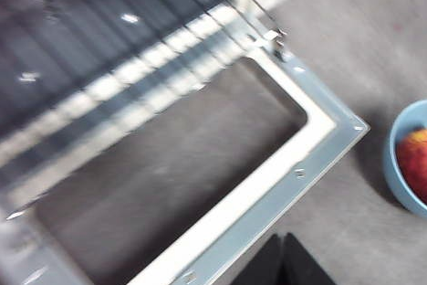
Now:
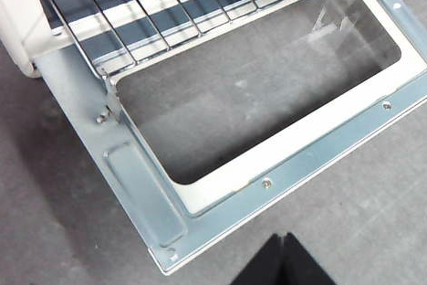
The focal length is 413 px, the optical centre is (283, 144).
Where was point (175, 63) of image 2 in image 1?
[92, 164]
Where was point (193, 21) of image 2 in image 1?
[97, 133]
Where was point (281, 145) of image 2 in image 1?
[200, 235]
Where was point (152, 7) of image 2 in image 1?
[55, 125]
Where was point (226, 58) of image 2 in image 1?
[144, 148]
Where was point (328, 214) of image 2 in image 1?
hidden
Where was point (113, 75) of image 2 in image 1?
[23, 203]
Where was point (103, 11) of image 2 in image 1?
[3, 145]
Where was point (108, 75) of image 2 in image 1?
[17, 205]
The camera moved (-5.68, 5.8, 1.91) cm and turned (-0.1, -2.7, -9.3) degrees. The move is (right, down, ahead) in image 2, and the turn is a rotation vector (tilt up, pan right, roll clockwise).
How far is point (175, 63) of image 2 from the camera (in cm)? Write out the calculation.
In image 1: (92, 164)
Lens distortion: small
Without the rotation = (92, 164) rotated by (0.1, 2.7, 9.3) degrees = (114, 134)
Shift in y = 134 - 63 = 71 px
Pixels from centre = 134 - 144 = -10 px
Depth = (focal length * move down - pixels from centre * move ahead) / shift = (413 * 5.8 - (-10) * 1.91) / 71 = (2395.4 - (-19.1)) / 71 = 2414.5 / 71 = 34.0 cm
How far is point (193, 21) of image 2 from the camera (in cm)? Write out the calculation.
In image 1: (97, 133)
Lens distortion: small
Without the rotation = (97, 133) rotated by (0.1, 2.7, 9.3) degrees = (124, 105)
Shift in y = 105 - 21 = 84 px
Pixels from centre = 105 - 144 = -39 px
Depth = (focal length * move down - pixels from centre * move ahead) / shift = (413 * 5.8 - (-39) * 1.91) / 84 = (2395.4 - (-74.49)) / 84 = 2469.89 / 84 = 29.4 cm
